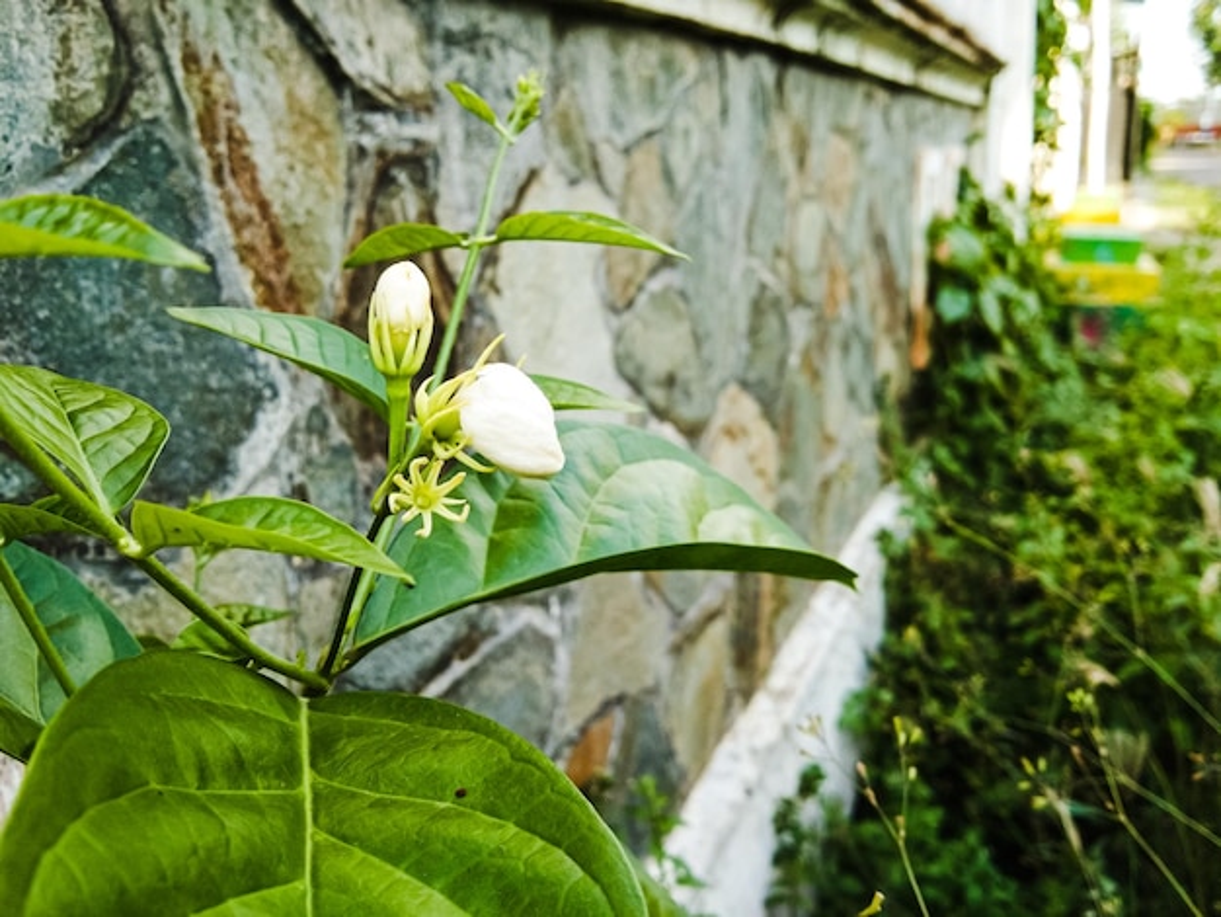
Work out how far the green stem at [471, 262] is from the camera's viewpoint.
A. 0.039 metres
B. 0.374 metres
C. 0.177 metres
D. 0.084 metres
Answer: B
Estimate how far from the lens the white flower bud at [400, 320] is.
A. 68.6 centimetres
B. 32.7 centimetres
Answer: B
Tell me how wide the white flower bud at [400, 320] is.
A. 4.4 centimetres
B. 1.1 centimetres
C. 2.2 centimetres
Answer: B
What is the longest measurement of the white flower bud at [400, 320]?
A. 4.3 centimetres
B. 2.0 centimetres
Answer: B
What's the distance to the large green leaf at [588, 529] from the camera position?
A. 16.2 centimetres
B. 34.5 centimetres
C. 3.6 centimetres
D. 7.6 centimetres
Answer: B
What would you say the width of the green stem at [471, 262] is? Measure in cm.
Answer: 0.2 centimetres
